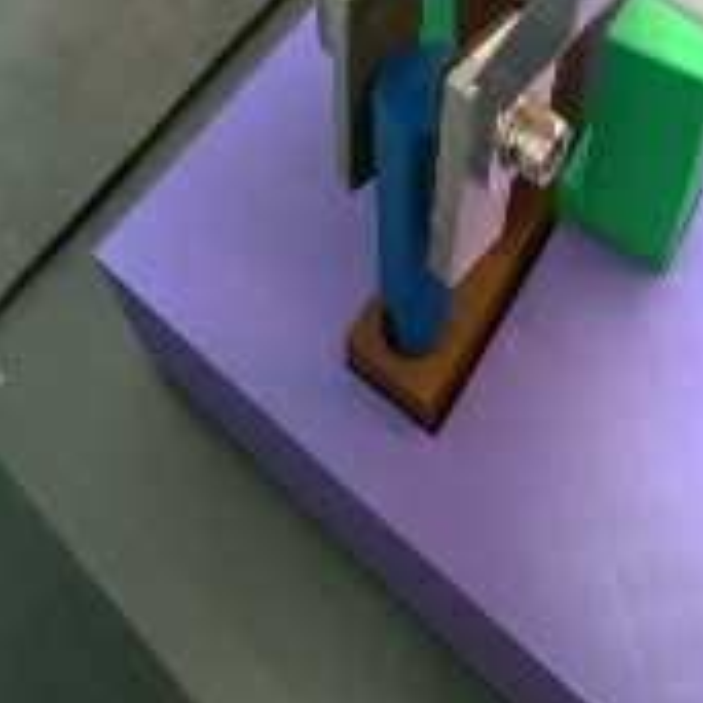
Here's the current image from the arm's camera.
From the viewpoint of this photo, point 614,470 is 0.170 meters away.
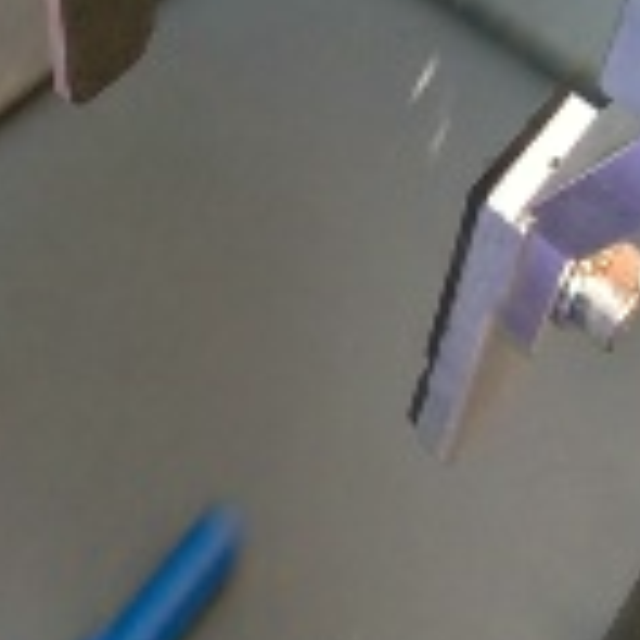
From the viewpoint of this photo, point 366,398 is 0.297 meters away.
